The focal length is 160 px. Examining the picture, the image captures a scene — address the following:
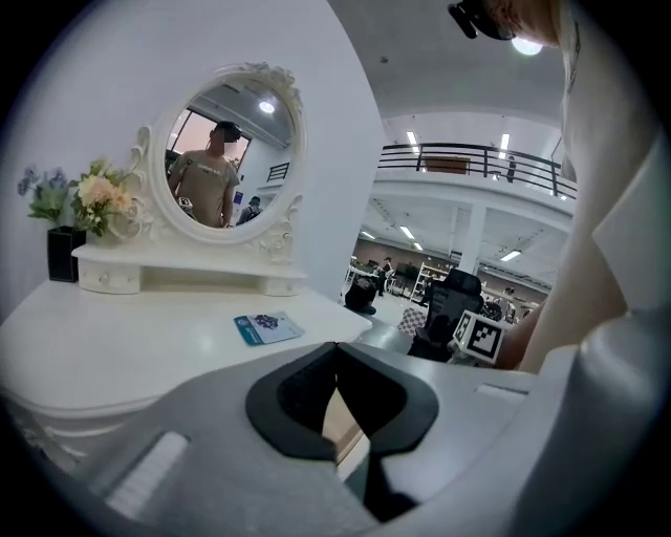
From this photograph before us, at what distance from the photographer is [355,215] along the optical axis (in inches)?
43.98

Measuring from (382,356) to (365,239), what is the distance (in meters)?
5.468

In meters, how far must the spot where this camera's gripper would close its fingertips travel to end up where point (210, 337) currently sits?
0.313

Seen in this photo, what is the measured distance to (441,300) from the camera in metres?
1.258

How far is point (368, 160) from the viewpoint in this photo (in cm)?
104.4

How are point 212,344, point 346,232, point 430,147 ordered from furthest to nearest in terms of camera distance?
point 430,147 > point 346,232 > point 212,344

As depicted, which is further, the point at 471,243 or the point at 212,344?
the point at 471,243

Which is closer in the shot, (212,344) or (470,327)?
(470,327)

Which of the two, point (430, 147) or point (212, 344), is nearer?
point (212, 344)

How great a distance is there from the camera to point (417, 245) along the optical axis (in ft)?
16.432

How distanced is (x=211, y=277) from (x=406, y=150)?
4.217m

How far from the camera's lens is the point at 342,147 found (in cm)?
78.9

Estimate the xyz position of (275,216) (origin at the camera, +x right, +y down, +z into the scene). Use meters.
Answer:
(-0.248, -0.202, 0.611)

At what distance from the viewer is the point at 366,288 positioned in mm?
3082

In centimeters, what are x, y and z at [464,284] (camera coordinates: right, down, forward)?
(118.5, 17.6, 121.3)

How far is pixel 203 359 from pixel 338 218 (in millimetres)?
919

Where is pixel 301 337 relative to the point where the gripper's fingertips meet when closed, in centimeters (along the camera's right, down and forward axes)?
(-9.4, 12.7, 26.3)

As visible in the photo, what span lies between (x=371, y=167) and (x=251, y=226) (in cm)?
102.2

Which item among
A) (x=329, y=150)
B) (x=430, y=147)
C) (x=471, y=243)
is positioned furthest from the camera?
(x=430, y=147)

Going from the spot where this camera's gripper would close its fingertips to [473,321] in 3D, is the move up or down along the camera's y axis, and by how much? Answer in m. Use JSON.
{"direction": "down", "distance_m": 0.041}

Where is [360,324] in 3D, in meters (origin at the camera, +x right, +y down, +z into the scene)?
(0.091, 0.221, 0.568)

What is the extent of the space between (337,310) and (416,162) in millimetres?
3698

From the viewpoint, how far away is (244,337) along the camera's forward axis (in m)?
0.298

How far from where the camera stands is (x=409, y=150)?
2948mm

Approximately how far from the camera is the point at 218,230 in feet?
1.522

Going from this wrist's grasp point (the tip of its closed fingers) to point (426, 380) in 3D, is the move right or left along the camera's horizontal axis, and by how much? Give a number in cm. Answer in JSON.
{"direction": "right", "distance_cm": 3.2}

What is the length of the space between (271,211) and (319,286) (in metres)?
0.568
